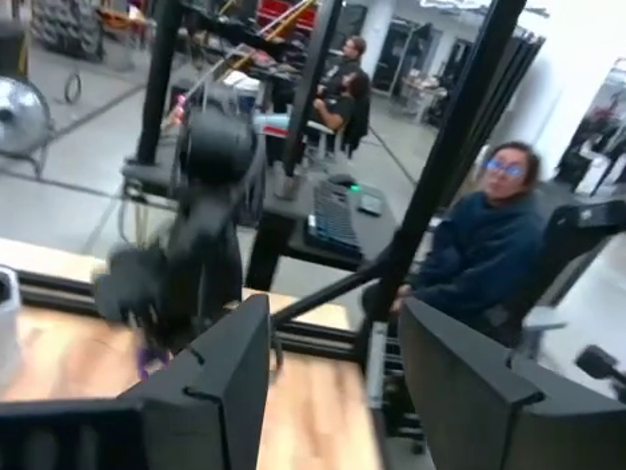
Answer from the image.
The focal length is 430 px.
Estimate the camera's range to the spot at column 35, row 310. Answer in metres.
0.735 m

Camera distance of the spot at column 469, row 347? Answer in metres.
0.078 m

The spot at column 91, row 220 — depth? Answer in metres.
2.574 m

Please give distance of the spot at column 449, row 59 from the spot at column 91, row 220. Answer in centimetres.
418.8 cm

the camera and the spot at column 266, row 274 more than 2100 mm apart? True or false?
false

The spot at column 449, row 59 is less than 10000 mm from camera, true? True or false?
true

